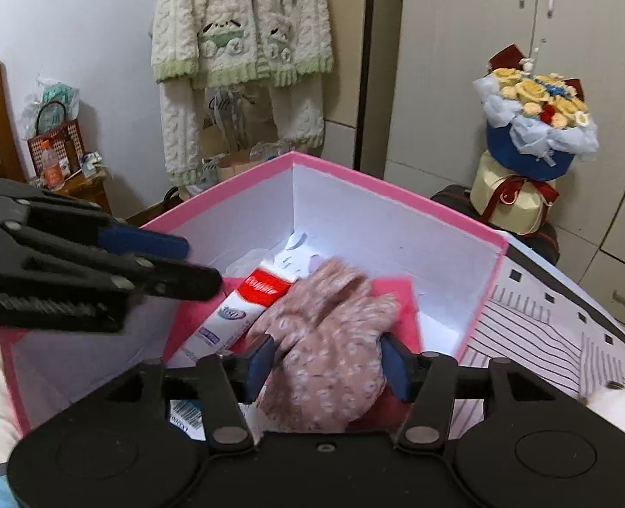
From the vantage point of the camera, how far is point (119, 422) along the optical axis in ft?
0.18

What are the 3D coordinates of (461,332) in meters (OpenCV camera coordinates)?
(0.132, 0.069, 0.262)

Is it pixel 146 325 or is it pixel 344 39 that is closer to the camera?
pixel 146 325

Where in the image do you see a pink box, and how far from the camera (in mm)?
[328,170], 277 mm

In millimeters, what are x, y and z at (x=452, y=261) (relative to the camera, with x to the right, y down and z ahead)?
(108, 5, 236)

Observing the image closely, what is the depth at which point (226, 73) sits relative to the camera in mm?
774

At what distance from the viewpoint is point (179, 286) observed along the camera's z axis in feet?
0.44

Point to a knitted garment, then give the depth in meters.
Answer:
(240, 43), 0.743 meters

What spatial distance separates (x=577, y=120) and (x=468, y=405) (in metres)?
0.54

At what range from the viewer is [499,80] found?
474 mm

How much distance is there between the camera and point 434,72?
0.73 meters

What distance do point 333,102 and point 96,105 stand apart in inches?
38.74

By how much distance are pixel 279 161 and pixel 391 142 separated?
0.74 meters

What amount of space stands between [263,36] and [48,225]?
899mm

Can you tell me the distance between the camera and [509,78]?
46.0cm

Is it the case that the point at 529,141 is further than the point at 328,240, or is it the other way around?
the point at 529,141

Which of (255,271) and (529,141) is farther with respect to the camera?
(529,141)

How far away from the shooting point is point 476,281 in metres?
0.23

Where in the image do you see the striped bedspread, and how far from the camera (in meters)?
[568,349], 0.252 meters

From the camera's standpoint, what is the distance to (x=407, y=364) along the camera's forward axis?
0.10 meters

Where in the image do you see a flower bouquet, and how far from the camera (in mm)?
(542, 109), 430 mm
